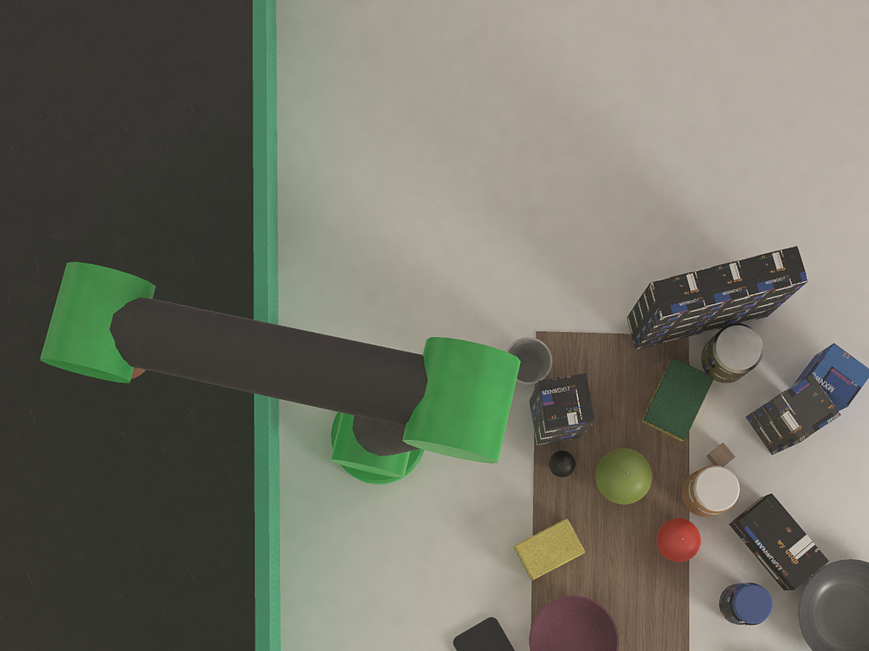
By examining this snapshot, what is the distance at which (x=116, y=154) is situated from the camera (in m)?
3.42

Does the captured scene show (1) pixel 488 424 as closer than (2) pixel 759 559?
Yes

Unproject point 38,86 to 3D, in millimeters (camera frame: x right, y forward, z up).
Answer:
(-872, 3450, 526)

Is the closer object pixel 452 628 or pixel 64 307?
pixel 64 307

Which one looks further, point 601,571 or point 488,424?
point 601,571

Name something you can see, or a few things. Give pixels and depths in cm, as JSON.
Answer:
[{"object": "cube", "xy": [720, 456], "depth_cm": 233.5}, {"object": "ball", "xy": [562, 464], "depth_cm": 231.9}]

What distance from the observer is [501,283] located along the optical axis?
7.906 feet

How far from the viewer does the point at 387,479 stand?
7.614 ft

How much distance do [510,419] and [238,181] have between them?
125.8 cm

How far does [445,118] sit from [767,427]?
2.259 feet

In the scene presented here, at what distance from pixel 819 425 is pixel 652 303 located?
0.29m

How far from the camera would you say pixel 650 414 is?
2.34 m

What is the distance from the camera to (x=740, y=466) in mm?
2360

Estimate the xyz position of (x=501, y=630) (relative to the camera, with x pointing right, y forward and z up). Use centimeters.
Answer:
(9.9, 230.8, -44.9)

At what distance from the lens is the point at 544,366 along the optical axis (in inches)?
92.36

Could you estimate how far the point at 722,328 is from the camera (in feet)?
7.51

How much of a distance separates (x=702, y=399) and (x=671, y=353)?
90mm

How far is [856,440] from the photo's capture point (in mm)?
2368
